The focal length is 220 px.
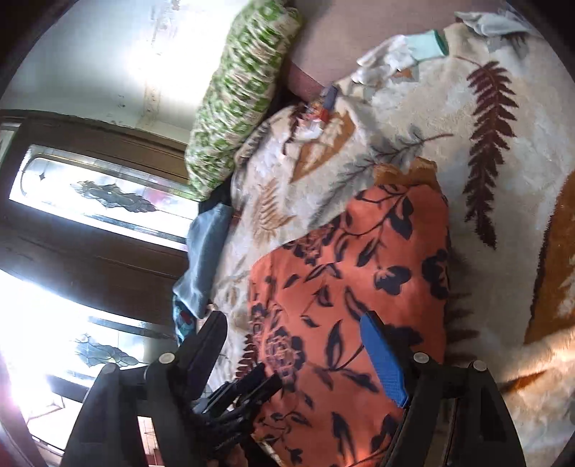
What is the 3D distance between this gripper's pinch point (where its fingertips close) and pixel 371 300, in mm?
58

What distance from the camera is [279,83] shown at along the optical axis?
395 mm

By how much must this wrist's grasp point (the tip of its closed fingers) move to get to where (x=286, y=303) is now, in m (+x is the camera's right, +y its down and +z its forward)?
(-0.007, 0.015, 0.096)

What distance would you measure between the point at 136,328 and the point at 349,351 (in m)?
1.219

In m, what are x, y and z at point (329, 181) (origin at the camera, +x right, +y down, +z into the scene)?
(0.054, -0.103, 0.307)

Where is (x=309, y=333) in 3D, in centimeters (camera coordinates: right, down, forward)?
(1.6, 7.2, 19.0)

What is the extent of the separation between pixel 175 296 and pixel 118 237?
1.804 ft

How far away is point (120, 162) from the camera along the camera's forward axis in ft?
2.799

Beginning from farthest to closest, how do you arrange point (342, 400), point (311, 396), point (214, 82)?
1. point (214, 82)
2. point (311, 396)
3. point (342, 400)

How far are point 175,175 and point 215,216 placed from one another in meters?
0.696

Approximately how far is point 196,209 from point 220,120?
78.7 cm

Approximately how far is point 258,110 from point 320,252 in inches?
15.97

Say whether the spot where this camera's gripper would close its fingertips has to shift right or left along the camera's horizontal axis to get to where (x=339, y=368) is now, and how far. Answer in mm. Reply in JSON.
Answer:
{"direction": "right", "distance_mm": 35}

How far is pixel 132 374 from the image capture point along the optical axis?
0.062m

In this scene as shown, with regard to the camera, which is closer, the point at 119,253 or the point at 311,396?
the point at 311,396

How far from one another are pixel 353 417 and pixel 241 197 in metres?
0.556

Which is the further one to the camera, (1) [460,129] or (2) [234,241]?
(2) [234,241]

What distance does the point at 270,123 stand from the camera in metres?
0.461

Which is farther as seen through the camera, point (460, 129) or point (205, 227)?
point (205, 227)

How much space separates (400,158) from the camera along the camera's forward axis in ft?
0.685

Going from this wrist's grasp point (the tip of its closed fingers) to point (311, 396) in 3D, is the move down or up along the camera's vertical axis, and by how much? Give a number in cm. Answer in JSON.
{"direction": "down", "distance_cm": 9.1}

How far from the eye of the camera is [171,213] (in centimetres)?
106.0

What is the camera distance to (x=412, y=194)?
0.451ft

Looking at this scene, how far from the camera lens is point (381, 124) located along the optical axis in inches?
9.46

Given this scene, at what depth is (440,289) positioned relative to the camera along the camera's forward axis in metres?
0.118

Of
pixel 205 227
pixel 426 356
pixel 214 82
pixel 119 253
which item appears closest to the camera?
pixel 426 356

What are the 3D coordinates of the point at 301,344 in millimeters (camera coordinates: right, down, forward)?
(9, 85, 194)
